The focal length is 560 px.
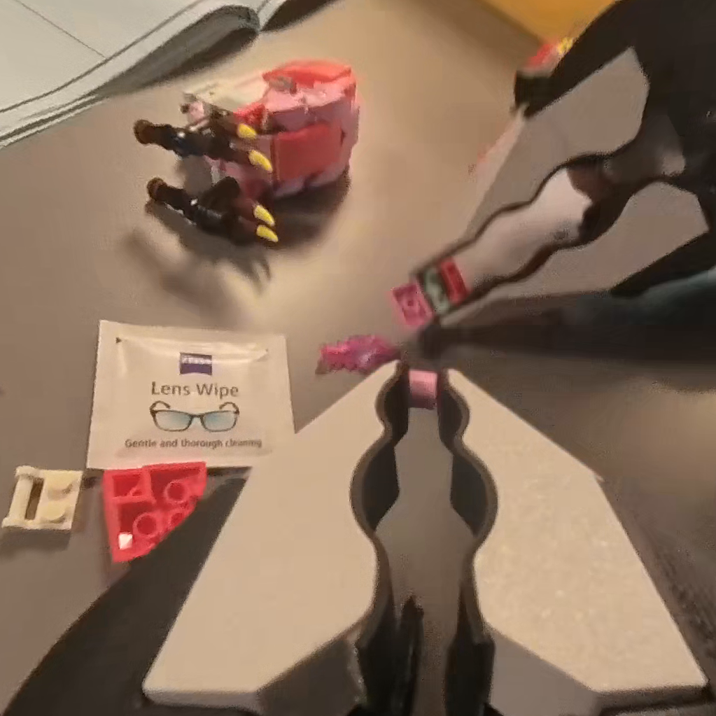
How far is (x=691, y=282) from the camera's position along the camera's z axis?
29.0 cm

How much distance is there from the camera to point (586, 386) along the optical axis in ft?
0.733

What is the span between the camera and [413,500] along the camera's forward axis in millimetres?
174

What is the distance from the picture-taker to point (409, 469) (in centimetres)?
18.0

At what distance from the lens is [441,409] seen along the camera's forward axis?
5.41 inches

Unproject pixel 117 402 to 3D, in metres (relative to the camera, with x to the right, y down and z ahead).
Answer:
(-0.066, 0.015, 0.170)

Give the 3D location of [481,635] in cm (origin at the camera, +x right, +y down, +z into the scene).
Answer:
(1.6, 3.5, 6.6)

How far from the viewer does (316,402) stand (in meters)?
0.189

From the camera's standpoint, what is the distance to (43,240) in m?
0.204

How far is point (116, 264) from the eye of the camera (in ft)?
0.669

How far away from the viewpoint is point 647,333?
0.255 metres
